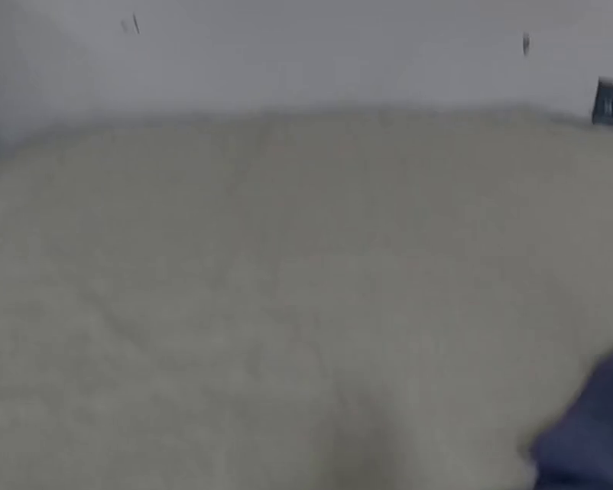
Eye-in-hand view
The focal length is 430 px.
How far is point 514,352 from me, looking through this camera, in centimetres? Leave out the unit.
28.6
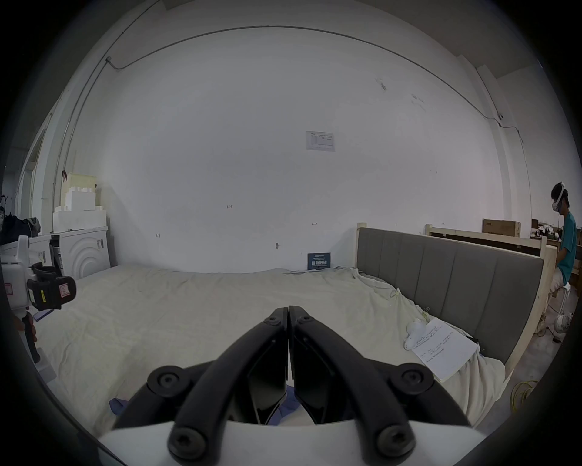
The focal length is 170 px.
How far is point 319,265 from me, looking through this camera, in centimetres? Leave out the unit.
128.3
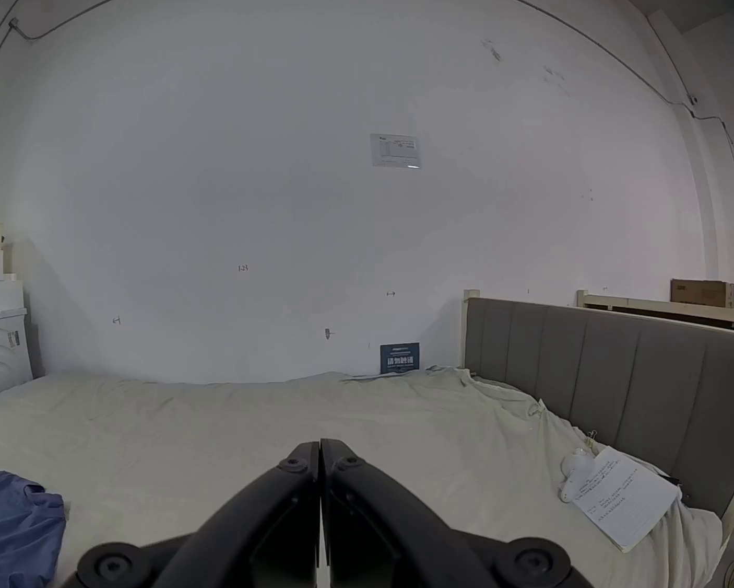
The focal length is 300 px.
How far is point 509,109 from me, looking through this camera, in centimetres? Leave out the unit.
137.6
